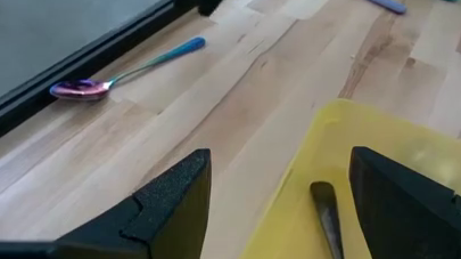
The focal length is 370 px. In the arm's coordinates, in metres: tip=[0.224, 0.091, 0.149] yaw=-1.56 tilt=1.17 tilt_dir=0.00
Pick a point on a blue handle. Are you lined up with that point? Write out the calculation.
Blue handle: at (124, 75)
Spot straight below the gripper: below the image
Error right in the image ≈ -0.138 m
Error up in the image ≈ 0.233 m
Image right, in the arm's axes = (cos(yaw), sin(yaw)) = (cos(-1.56), sin(-1.56)) = (0.011, -1.000)
Image up, in the arm's axes = (-sin(yaw), cos(yaw)) = (1.000, 0.011)
Move = error right × image right + error up × image up = -0.138 × (0.011, -1.000) + 0.233 × (1.000, 0.011) = (0.231, 0.141) m
New position = tip + move = (0.224, 0.091) + (0.231, 0.141) = (0.455, 0.232) m
Distance to move = √(0.231² + 0.141²) = 0.271 m
Lined up (within 0.02 m)? 0.271 ≥ 0.02, so no
